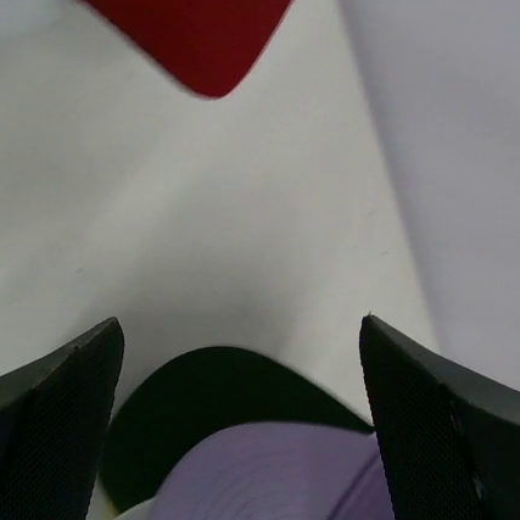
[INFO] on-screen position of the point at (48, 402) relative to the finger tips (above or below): below
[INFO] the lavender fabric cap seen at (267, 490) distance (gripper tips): 95 mm
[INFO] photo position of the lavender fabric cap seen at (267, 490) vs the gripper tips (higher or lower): lower
